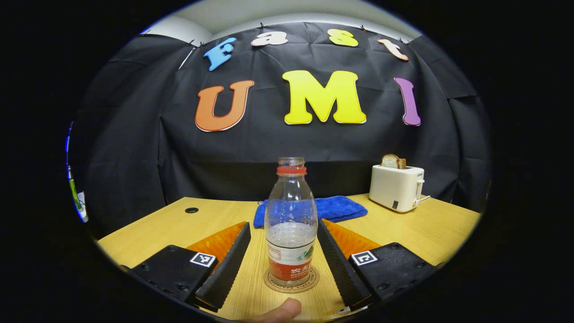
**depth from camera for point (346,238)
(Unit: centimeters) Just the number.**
10

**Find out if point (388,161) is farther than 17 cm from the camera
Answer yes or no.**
Yes.

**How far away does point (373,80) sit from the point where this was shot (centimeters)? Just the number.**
46

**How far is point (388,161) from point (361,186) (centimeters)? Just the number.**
17

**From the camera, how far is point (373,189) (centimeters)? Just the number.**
46

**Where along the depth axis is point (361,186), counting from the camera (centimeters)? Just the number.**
52

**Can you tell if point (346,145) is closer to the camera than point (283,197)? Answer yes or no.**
No.

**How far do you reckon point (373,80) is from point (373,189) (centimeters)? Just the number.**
56

